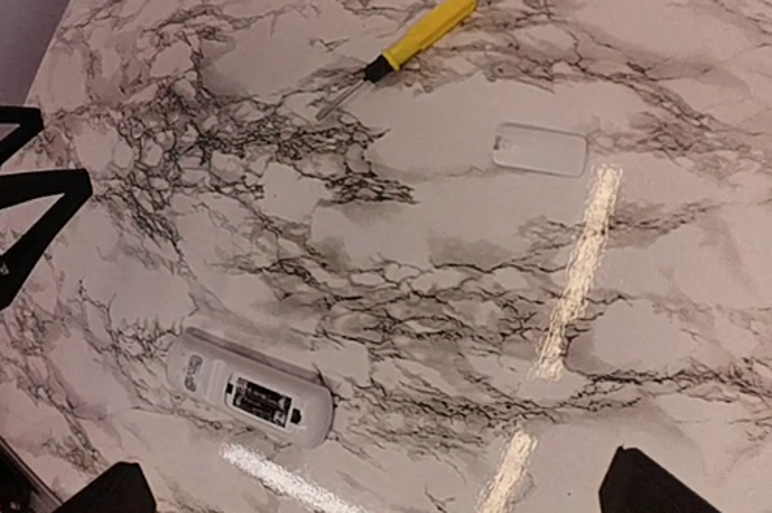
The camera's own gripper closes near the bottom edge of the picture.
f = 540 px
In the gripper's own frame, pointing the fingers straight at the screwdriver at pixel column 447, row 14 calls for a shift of 5.6 centimetres right and 6.0 centimetres up.
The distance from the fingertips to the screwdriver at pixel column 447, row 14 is 34.3 centimetres.
